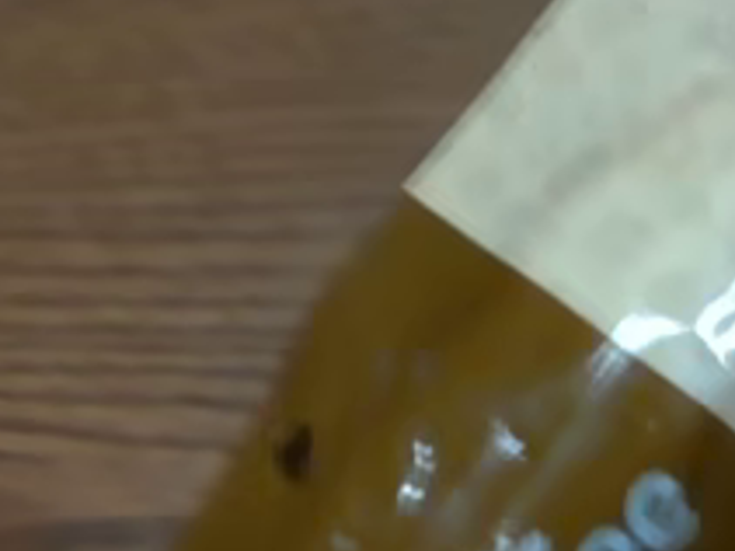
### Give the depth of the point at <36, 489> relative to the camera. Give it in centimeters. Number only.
17.6

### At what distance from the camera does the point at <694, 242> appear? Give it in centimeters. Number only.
14.5

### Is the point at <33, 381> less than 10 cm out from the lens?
No

